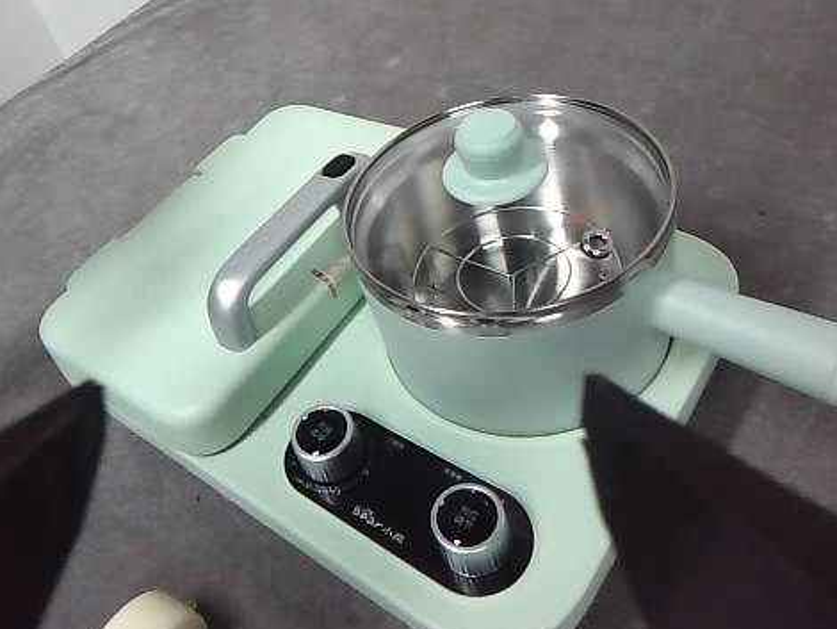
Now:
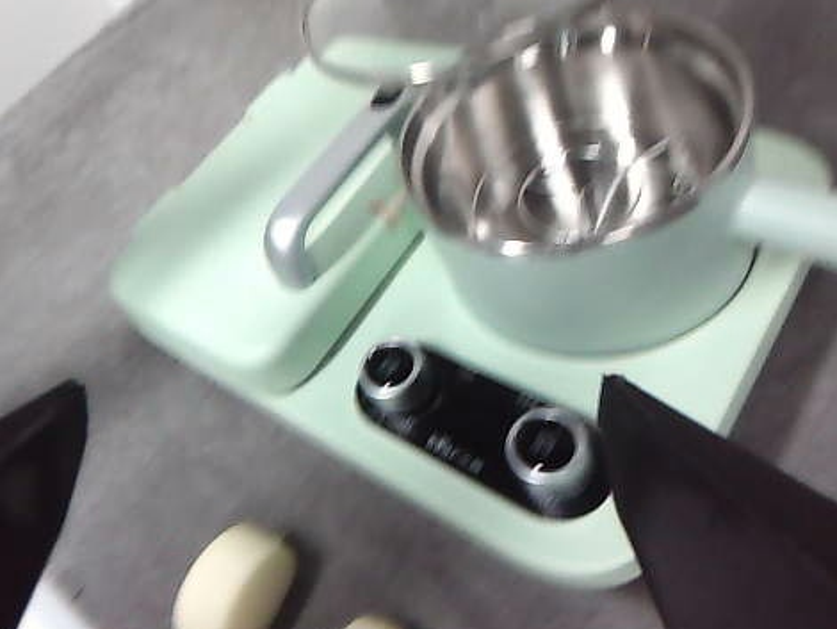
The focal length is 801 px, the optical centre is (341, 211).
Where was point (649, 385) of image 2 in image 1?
[568, 465]
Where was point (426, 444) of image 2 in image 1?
[351, 514]
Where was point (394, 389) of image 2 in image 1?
[324, 456]
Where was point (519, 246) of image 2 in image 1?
[454, 319]
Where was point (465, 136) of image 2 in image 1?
[411, 210]
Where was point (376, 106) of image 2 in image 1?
[327, 173]
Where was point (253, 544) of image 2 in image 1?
[163, 614]
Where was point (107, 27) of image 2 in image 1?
[56, 72]
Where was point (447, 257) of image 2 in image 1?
[385, 325]
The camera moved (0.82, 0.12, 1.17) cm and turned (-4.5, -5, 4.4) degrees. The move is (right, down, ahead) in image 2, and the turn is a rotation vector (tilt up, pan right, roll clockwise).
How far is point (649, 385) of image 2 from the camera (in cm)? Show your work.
In image 1: (568, 465)
Lens distortion: small
Without the rotation = (568, 465) rotated by (4.5, 5, -4.4) degrees = (657, 383)
Parallax in x = 657 - 649 = 8 px, too small to triangulate
Estimated depth ~ 35.9 cm
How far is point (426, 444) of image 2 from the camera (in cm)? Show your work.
In image 1: (351, 514)
Lens distortion: small
Without the rotation = (351, 514) rotated by (4.5, 5, -4.4) degrees = (440, 441)
Parallax in x = 440 - 426 = 14 px
Pixels from centre = 440 - 341 = 99 px
Depth = (focal length * move right - pixels from centre * move ahead) / parallax = (801 * 0.82 - 99 * 1.17) / 14 = (656.82 - 115.83) / 14 = 540.99 / 14 = 38.6 cm
